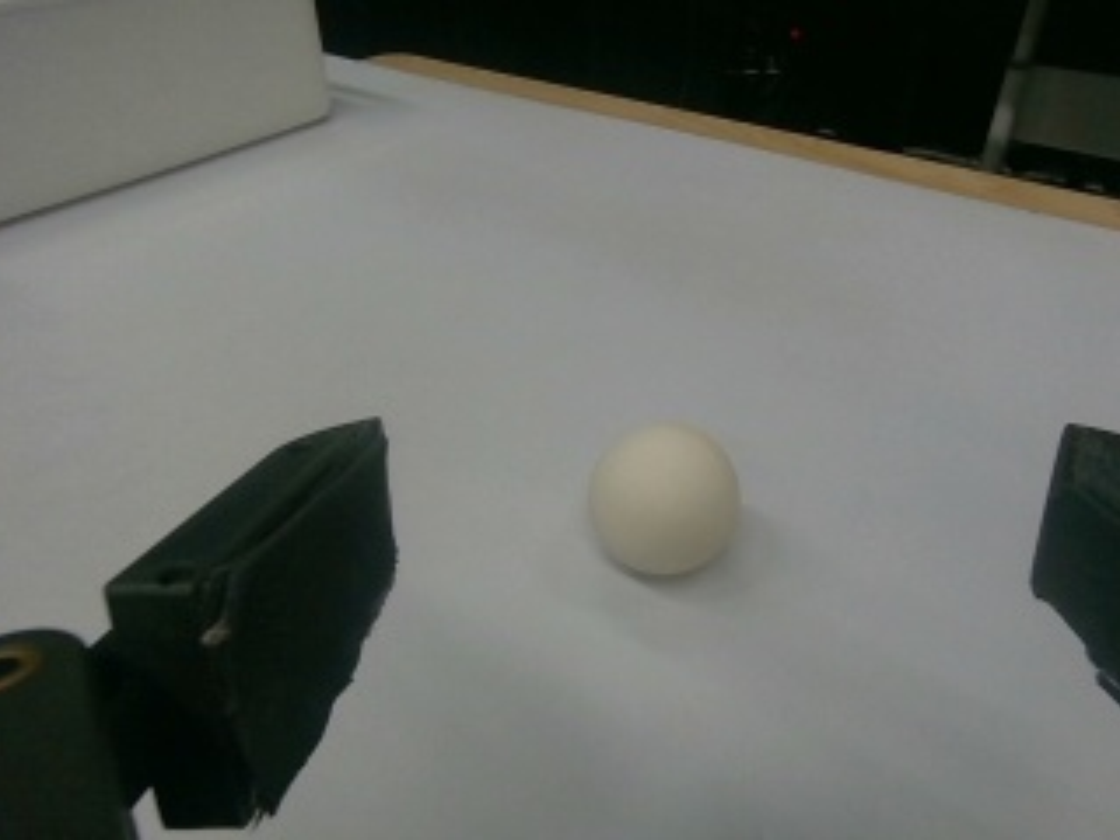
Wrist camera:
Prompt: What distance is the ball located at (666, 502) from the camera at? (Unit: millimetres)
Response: 183 millimetres

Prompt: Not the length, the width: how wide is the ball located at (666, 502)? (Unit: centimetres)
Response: 3.8 centimetres

